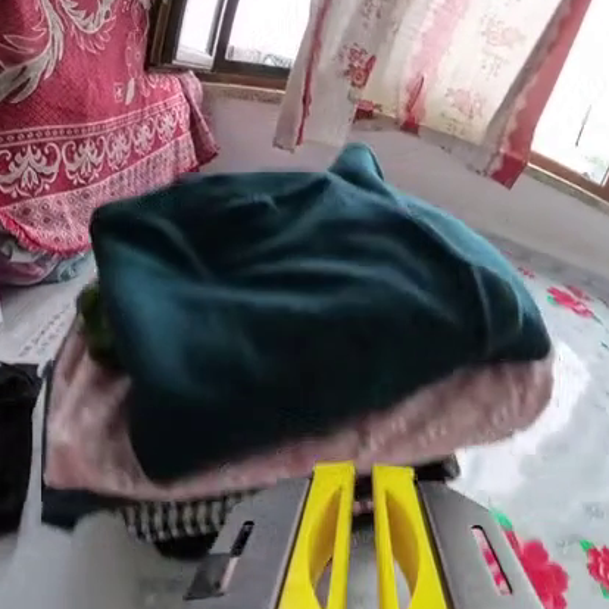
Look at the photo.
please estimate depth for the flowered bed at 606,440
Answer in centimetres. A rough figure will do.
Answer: 72
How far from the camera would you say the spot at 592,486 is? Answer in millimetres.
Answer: 582
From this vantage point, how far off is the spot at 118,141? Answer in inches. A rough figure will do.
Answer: 45
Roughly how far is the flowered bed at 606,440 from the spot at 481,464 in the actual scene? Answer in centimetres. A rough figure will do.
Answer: 40
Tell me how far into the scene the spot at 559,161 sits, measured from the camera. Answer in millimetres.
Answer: 1973
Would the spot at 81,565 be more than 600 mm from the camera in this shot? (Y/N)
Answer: N.
